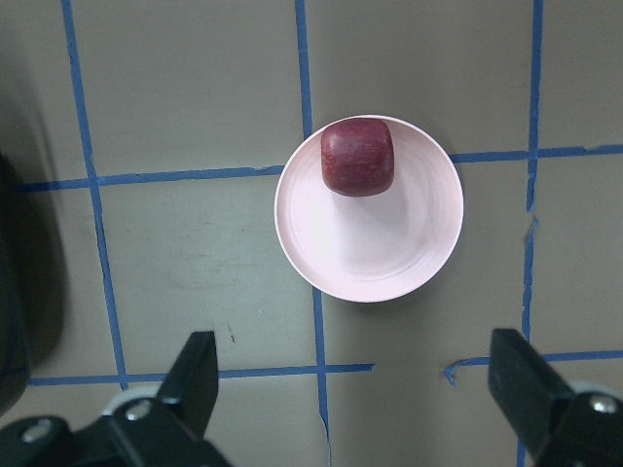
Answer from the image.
the apple distance to camera - 40.8 cm
breadth of the apple - 6.7 cm
the apple at (x=357, y=157) to the plate at (x=370, y=264) dist - 14.3 cm
